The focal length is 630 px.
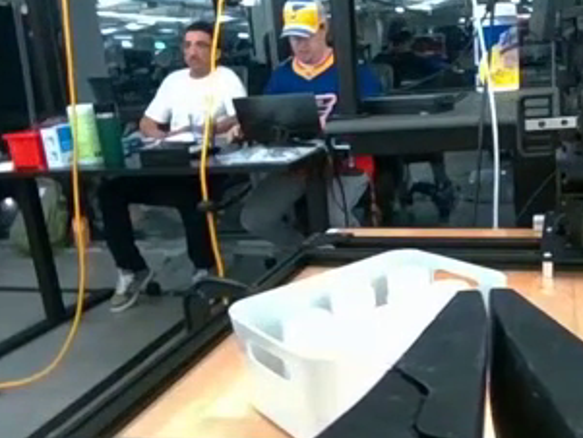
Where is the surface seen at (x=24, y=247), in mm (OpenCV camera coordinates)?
(-1569, 166, 4122)

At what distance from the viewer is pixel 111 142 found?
241.7cm

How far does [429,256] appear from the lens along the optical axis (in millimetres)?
550

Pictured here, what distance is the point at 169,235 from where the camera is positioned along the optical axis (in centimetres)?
336.7

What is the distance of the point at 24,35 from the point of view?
3.696m

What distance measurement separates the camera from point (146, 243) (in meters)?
3.408

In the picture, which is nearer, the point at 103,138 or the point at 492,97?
the point at 492,97

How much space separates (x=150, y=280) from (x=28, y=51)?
149.5 cm

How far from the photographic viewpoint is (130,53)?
12.210 ft

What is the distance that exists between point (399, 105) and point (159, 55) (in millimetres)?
2704

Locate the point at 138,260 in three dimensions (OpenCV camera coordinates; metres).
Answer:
(-0.714, 0.199, 3.213)

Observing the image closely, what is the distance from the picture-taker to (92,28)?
3759mm

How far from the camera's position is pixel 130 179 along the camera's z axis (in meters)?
2.645

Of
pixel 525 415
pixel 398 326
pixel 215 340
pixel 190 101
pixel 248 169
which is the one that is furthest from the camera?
pixel 190 101

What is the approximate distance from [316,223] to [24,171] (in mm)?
1104

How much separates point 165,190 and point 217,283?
1.880 meters

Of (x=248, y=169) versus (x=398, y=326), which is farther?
(x=248, y=169)

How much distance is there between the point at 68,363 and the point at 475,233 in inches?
83.17

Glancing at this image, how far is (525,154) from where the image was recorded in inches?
21.58

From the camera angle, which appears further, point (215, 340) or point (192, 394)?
point (215, 340)

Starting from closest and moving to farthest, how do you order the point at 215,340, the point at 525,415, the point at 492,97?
the point at 525,415 < the point at 215,340 < the point at 492,97

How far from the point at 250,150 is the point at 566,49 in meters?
1.821

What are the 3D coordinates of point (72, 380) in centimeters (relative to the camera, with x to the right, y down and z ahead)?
(-76.2, 57.7, 242.6)
